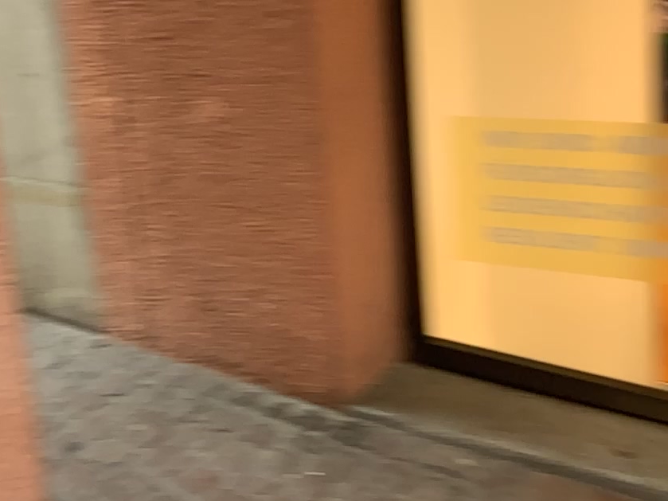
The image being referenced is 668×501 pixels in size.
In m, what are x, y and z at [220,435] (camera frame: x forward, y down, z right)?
(2.70, 0.39, -0.24)

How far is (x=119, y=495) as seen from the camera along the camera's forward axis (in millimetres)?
2502

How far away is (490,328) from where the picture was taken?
3.63 metres

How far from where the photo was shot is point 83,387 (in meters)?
2.87

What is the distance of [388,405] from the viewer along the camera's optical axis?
278 cm

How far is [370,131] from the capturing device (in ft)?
10.8

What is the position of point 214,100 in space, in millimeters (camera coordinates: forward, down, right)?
(2644, -313, -249)

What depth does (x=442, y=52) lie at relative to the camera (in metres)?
3.46

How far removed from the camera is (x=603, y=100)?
3.34 meters

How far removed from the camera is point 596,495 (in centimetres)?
251

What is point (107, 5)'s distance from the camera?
269 cm
